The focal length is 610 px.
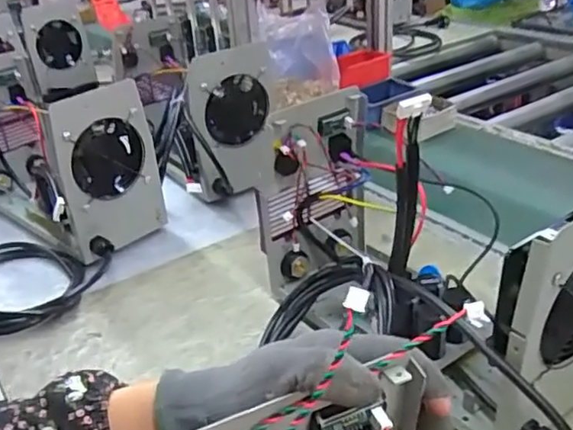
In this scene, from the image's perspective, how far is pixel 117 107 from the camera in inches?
32.60

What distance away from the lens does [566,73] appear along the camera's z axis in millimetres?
1715

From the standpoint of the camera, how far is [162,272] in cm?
84.4

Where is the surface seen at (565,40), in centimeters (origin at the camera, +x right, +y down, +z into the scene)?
(78.9, -48.8, 180.3)

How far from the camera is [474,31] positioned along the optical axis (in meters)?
1.937

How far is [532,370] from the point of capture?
476mm

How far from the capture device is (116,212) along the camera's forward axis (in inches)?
33.82

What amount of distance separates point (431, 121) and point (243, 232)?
0.500 metres

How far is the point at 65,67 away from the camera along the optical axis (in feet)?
5.216

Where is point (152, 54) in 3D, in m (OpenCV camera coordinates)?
(-0.266, -0.312, 1.225)

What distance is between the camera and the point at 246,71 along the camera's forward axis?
0.948m

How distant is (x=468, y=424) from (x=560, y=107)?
1061 mm

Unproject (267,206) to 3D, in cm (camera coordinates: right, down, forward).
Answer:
(-2.3, -0.7, 71.5)

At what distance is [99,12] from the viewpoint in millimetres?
1854
